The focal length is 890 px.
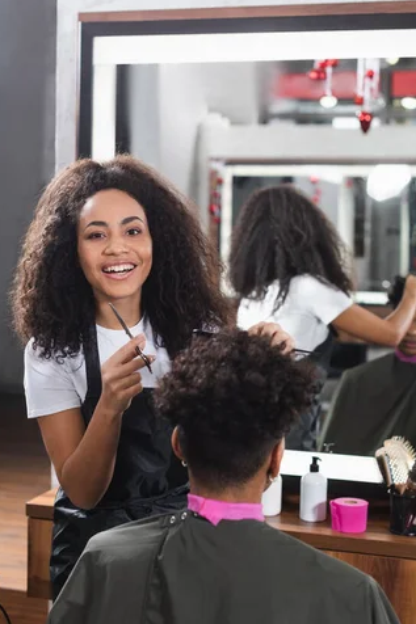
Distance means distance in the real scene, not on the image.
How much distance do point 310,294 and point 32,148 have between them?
449 cm

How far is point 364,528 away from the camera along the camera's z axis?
2.09 meters

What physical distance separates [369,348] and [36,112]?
462 centimetres

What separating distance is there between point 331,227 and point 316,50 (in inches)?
17.7

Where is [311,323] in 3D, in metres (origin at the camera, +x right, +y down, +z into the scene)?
(0.27, 0.03, 2.31)

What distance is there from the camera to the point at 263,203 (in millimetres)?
2308

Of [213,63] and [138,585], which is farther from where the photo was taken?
[213,63]

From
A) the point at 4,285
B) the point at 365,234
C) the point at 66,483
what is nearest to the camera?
the point at 66,483

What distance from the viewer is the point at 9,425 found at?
18.0 ft

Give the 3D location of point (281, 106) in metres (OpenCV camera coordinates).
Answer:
(0.19, -0.52, 2.27)

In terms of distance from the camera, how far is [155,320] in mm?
1819

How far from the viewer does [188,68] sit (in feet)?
7.68

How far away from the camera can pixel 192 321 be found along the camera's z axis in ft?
6.01

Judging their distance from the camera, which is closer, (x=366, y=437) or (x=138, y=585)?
(x=138, y=585)

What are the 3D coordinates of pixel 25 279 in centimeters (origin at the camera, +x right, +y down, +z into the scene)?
(-38, -7, 186)

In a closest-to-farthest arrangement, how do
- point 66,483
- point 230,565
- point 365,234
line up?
point 230,565 → point 66,483 → point 365,234

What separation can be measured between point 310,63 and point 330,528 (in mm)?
1162

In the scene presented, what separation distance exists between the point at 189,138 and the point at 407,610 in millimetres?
1284

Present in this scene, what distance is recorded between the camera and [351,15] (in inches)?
85.9

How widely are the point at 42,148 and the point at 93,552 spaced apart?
17.6ft

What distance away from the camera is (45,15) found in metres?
6.16

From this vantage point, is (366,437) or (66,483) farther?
(366,437)

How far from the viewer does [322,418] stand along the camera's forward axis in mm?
2316
